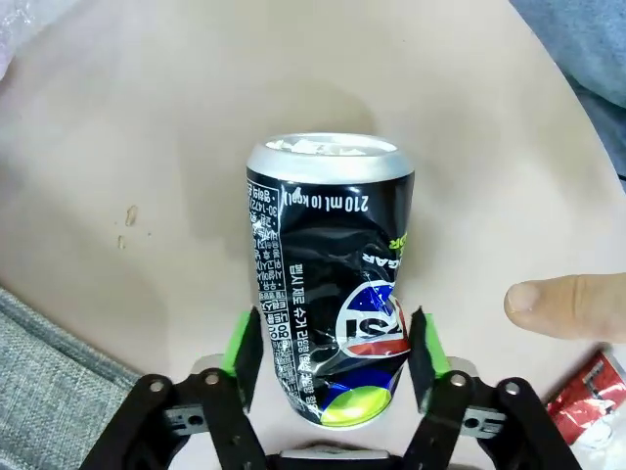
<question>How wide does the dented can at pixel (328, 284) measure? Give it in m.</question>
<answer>0.045 meters</answer>
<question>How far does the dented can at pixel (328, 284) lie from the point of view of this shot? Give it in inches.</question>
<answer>4.3 inches</answer>
